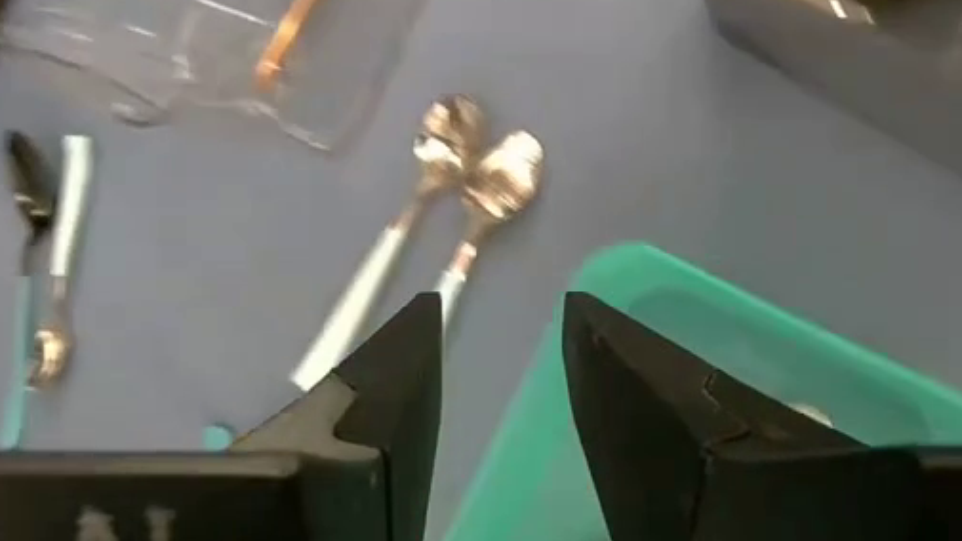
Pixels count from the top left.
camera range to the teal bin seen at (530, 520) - 25.2 cm.
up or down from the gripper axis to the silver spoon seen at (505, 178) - Down.
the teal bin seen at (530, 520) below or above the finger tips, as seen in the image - Below.
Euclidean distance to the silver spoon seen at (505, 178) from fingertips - 16.6 cm.
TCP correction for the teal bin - Right 1.9 cm and down 14.9 cm.
